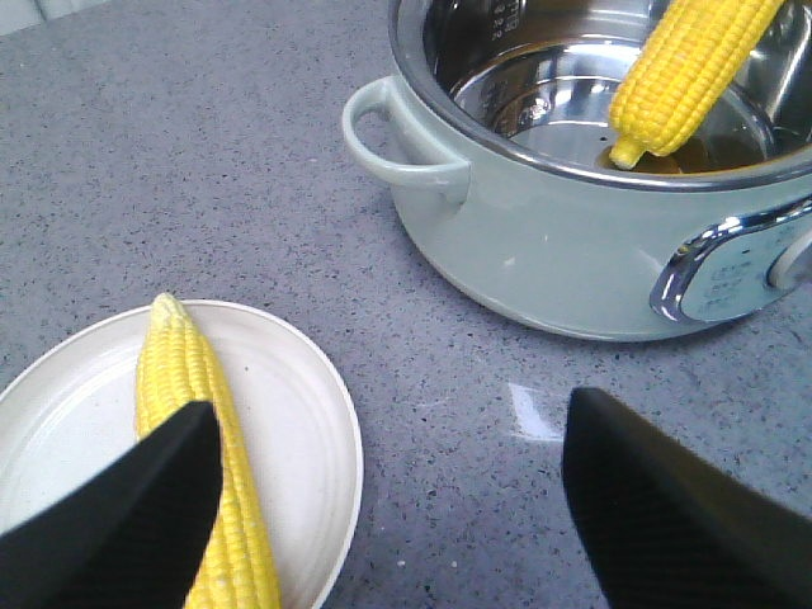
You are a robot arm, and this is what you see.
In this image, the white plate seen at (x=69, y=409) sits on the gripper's left.
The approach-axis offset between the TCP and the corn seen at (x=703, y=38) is 24.3 centimeters.
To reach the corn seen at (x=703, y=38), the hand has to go right.
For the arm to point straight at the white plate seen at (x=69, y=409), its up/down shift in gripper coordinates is 11.6 centimeters down.
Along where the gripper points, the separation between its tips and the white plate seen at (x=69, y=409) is 19.0 centimeters.
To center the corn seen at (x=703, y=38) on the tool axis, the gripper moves 16.4 centimeters right and 6.7 centimeters up.
